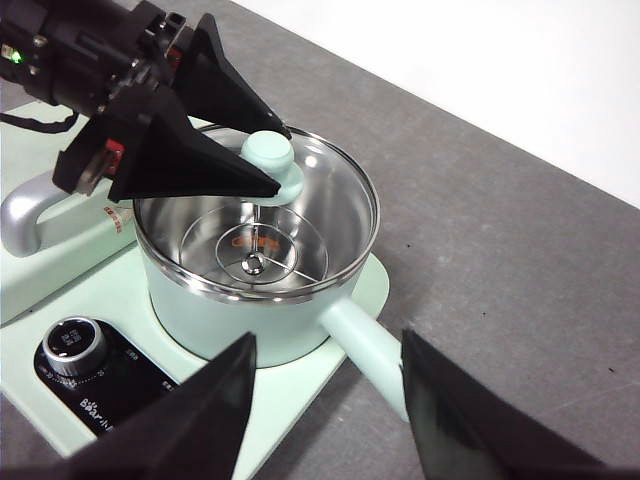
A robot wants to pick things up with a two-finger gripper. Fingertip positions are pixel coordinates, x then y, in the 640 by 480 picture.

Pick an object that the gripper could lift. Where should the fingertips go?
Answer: [[33, 315], [123, 393]]

